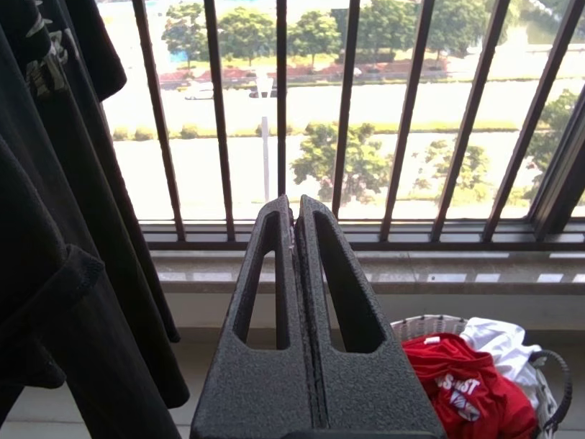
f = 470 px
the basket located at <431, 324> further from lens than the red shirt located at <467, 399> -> yes
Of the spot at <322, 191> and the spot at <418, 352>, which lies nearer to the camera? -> the spot at <418, 352>
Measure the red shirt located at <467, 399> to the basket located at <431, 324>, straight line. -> 8.8 in
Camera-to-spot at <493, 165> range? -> 43.9 in
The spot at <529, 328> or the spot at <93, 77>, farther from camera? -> the spot at <529, 328>
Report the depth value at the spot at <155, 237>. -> 46.2 in
